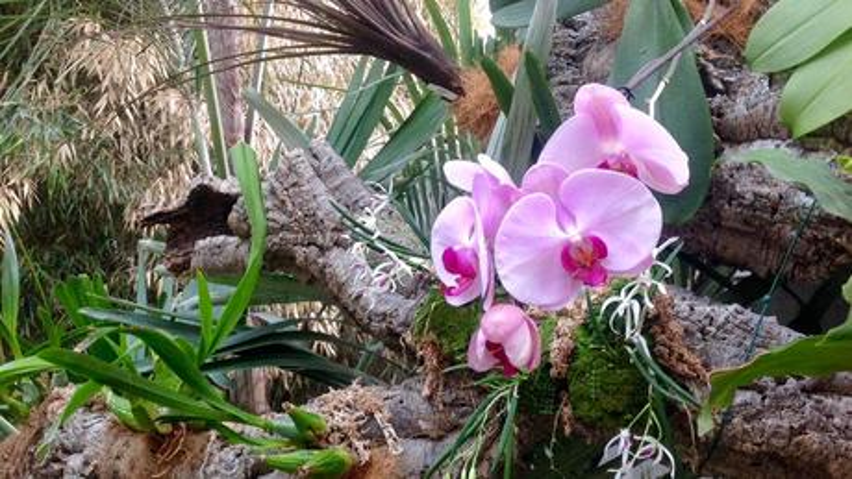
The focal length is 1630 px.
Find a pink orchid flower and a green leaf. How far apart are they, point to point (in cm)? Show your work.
Pink orchid flower: at (576, 237), depth ≈ 91.4 cm
Green leaf: at (256, 245), depth ≈ 120.9 cm
Difference in the image plane ≈ 21.0 cm
Depth difference = 120.9 − 91.4 = 29.5 cm
Straight-line distance = √(difference in the image plane² + depth difference²) = √(21.0² + 29.5²) = 36.2 cm
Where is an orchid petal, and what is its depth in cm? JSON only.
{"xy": [534, 254], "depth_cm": 91.7}
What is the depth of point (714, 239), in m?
1.203
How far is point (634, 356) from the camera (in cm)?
100.4
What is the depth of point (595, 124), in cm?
95.4
